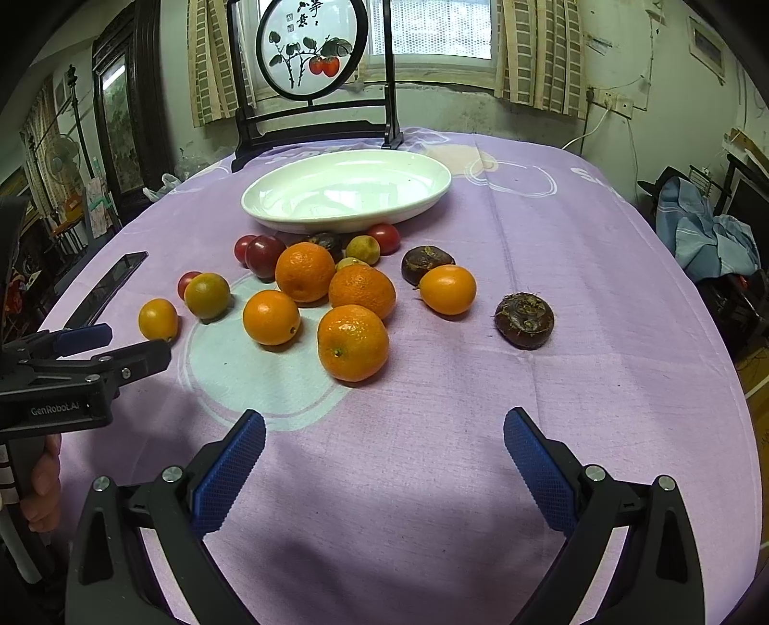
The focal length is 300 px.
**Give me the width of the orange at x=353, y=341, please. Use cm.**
4 cm

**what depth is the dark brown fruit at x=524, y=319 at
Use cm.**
18 cm

